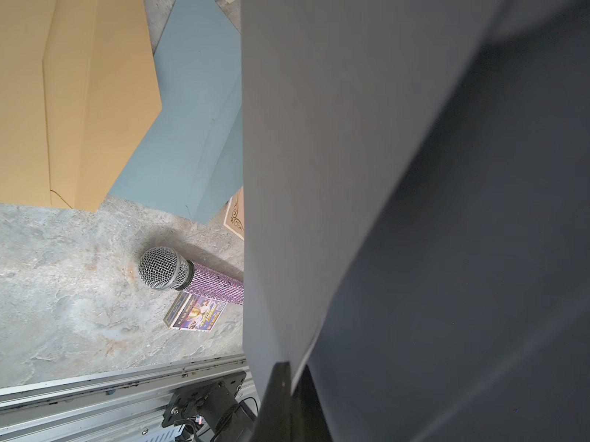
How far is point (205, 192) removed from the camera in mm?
340

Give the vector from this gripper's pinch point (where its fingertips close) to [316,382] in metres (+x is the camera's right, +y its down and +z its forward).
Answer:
(0.009, 0.006, 0.003)

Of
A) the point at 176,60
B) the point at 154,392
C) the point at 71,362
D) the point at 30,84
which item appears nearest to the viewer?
the point at 30,84

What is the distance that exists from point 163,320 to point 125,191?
195 mm

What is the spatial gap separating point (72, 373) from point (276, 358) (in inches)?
13.07

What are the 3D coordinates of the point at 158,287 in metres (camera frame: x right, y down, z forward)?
(-0.161, 0.075, 0.288)

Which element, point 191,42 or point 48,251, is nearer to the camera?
point 48,251

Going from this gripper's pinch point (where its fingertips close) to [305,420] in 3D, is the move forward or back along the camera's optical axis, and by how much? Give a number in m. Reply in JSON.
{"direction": "back", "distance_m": 0.031}

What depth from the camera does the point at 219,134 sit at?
1.070ft

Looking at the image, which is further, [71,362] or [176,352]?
[176,352]

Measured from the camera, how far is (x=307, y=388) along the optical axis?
7.4 centimetres

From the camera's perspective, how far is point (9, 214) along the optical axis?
0.205 meters

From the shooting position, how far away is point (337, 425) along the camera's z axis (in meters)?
0.091

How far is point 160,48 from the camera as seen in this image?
0.806ft

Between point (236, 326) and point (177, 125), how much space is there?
387mm

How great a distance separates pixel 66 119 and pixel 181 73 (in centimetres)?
11.2

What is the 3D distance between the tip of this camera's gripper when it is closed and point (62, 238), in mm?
272

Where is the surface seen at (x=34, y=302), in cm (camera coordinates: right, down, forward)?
(-25.8, 7.5, 23.8)

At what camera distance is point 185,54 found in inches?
10.40

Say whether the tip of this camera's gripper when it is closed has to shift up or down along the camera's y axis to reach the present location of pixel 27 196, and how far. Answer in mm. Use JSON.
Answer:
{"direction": "up", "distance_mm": 75}

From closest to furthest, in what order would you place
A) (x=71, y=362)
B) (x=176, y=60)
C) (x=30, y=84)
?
(x=30, y=84) → (x=176, y=60) → (x=71, y=362)

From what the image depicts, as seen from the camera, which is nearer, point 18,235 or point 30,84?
point 30,84

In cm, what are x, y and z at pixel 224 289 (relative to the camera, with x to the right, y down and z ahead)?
(-11.2, 10.2, 38.5)

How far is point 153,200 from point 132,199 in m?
0.022

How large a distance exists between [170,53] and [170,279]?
0.226 metres

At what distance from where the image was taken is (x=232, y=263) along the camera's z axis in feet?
1.417

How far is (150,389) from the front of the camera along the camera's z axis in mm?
386
